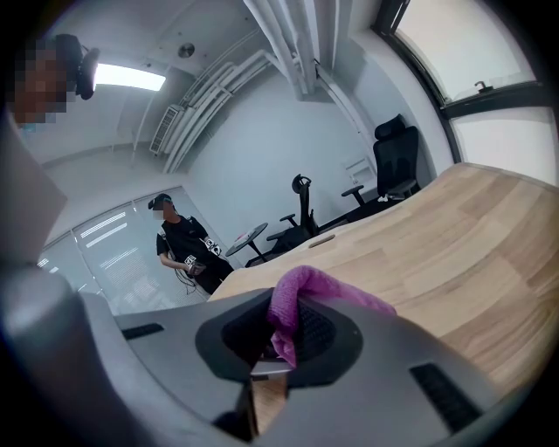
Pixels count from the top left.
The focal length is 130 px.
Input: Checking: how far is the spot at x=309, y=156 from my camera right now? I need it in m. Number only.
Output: 1.77
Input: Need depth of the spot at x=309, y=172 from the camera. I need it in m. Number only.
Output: 1.86
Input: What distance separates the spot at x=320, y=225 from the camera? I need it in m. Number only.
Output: 2.16
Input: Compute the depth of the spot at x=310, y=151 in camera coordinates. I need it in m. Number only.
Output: 1.74
